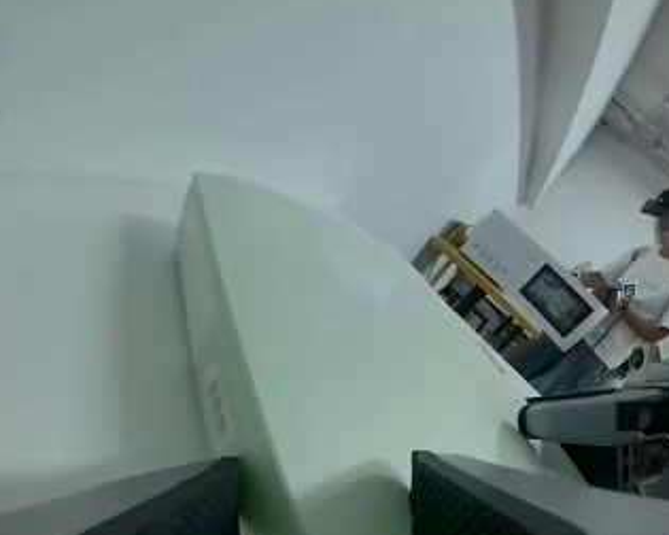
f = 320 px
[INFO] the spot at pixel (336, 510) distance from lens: 7.5 cm
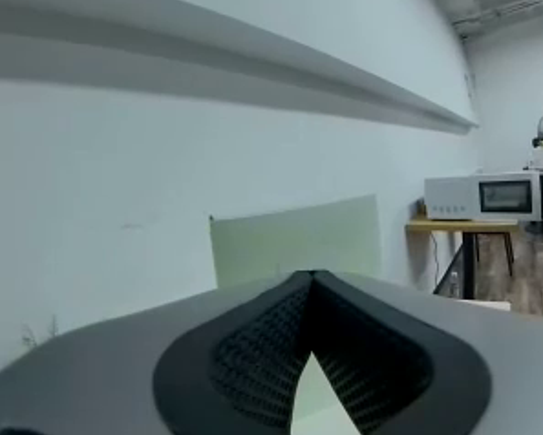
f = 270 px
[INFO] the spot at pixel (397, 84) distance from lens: 113.0 cm
